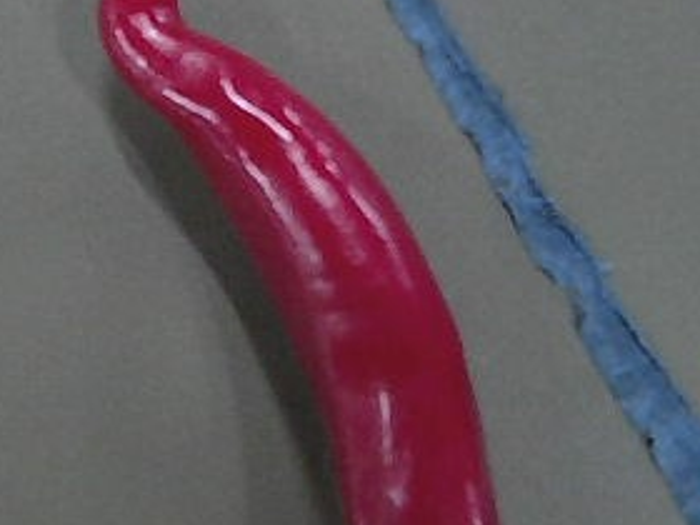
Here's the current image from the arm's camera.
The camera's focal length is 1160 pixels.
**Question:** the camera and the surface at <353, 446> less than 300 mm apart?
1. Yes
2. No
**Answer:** 1

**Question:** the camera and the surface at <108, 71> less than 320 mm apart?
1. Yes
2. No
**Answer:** 1

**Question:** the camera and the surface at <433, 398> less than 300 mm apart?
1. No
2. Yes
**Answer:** 2

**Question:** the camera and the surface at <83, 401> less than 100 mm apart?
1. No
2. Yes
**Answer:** 1

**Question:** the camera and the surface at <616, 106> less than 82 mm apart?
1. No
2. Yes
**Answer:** 1

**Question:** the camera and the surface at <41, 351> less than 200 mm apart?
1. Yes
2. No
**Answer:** 1

